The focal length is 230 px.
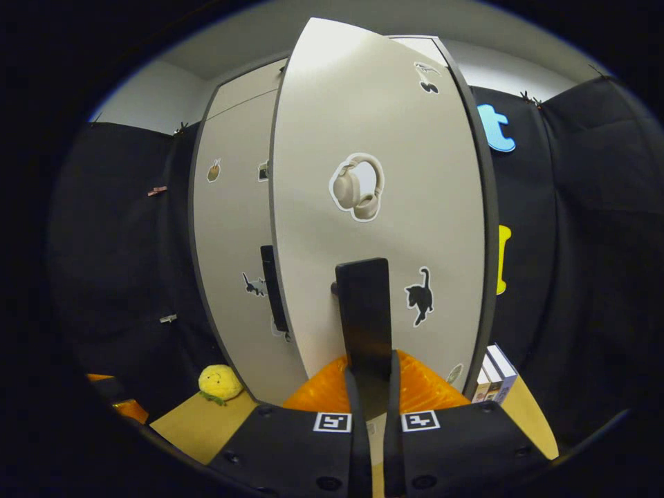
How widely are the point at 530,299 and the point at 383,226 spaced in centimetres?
65.2

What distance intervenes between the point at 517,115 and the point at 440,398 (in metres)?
0.748

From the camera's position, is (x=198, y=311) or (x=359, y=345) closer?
(x=359, y=345)

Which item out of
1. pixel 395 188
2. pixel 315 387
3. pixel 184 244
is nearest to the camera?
pixel 315 387

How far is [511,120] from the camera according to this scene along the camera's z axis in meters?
0.350

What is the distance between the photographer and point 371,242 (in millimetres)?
123

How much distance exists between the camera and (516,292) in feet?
1.440

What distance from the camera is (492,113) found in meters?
0.350

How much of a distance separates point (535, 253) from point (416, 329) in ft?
1.857

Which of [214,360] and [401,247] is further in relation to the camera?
[214,360]

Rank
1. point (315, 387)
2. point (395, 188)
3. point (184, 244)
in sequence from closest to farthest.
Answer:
point (315, 387) → point (395, 188) → point (184, 244)

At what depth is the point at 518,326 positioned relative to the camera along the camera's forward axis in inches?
17.77

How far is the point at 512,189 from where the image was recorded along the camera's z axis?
395 millimetres

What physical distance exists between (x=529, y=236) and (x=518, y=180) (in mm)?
175

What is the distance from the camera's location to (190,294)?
1.332 feet

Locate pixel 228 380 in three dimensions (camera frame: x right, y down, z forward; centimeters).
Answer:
(-17.8, 22.8, 26.4)

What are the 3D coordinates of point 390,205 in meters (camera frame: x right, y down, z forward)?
(0.034, -0.030, 0.125)

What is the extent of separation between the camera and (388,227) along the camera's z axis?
0.409ft

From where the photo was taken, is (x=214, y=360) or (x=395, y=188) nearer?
(x=395, y=188)

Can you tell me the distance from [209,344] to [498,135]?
2.985 ft

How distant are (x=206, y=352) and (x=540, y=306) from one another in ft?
3.163

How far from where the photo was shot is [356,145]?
11.8cm

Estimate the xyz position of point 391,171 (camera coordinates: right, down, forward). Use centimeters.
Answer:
(3.4, -5.4, 12.3)
